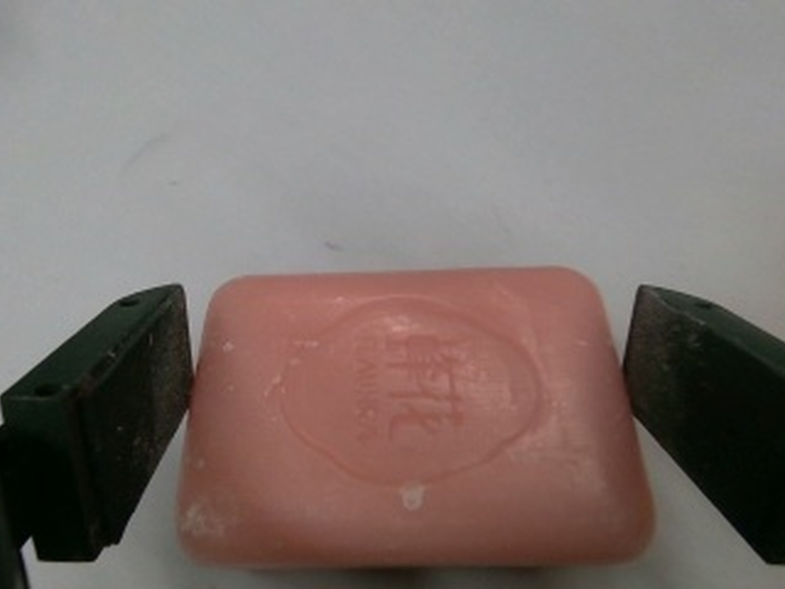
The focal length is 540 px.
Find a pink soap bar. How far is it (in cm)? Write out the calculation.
Position in the image: (410, 438)
Edges: (190, 417), (631, 417)
Span in pixels = 631 - 190 = 441 px
True span ≈ 7.2 cm
Depth = focal length × true span / span in pixels = 540 × 7.2 / 441 = 8.8 cm
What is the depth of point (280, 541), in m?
0.081
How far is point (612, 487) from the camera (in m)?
0.082
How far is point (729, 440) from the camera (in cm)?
7.1
